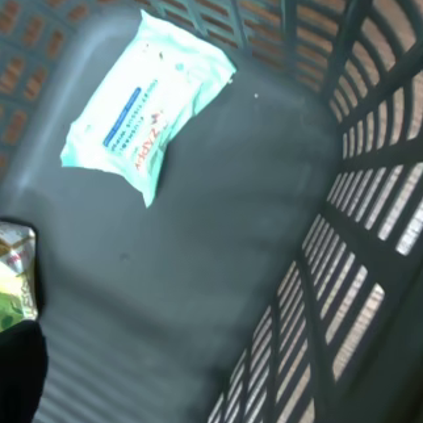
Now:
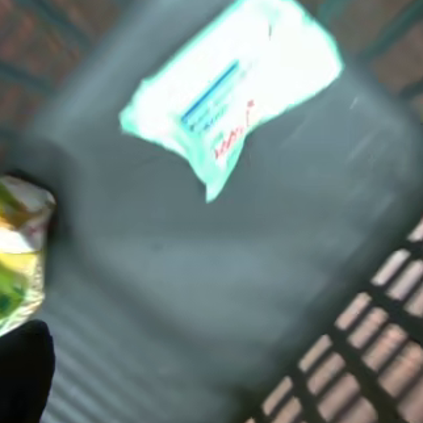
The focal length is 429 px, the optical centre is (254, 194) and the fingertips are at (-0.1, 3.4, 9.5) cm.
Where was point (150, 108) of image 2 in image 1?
[83, 143]
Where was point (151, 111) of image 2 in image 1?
[85, 145]
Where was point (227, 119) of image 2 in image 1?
[139, 135]
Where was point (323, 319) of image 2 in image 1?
[271, 293]
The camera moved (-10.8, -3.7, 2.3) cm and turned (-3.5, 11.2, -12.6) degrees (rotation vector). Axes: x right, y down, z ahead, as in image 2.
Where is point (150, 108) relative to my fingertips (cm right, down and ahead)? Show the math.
Same point in image 1: (83, 143)
Lens distortion: small
Corrected for the turn = (83, 143) rotated by (3.5, -11.2, 12.6) degrees = (-5, 59)
Disparity in x = -5 - 150 = -155 px
Pixels from centre = -5 - 254 = -259 px
Depth = (focal length × move right - pixels from centre × move ahead) / disparity = (429 × (-10.8) - (-259) × 2.3) / (-155) = (-4633.2 - (-595.7)) / (-155) = -4037.5 / (-155) = 26.0 cm
Right of the camera = (x - centre x) × depth / focal length = (150 - 254) × 26.0 / 429 = -6.3 cm
Down from the camera = (y - centre y) × depth / focal length = (108 - 194) × 26.0 / 429 = -5.2 cm
From the fingertips = (right, down, depth) - fingertips = (-6.3, -5.2, 26.0) - (-0.1, 3.4, 9.5) = (-6.2, -8.6, 16.5) cm
Is that point where the fingertips would close? no
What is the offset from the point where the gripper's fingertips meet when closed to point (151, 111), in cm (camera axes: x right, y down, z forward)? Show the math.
Same point in image 1: (85, 145)
Lens distortion: small
Corrected for the turn = (85, 145) rotated by (3.5, -11.2, 12.6) degrees = (-3, 62)
Disparity in x = -3 - 151 = -154 px
Pixels from centre = -3 - 254 = -257 px
Depth = (focal length × move right - pixels from centre × move ahead) / disparity = (429 × (-10.8) - (-257) × 2.3) / (-154) = (-4633.2 - (-591.1)) / (-154) = -4042.1 / (-154) = 26.2 cm
Right of the camera = (x - centre x) × depth / focal length = (151 - 254) × 26.2 / 429 = -6.3 cm
Down from the camera = (y - centre y) × depth / focal length = (111 - 194) × 26.2 / 429 = -5.1 cm
From the fingertips = (right, down, depth) - fingertips = (-6.3, -5.1, 26.2) - (-0.1, 3.4, 9.5) = (-6.2, -8.5, 16.7) cm
Is that point where the fingertips would close? no
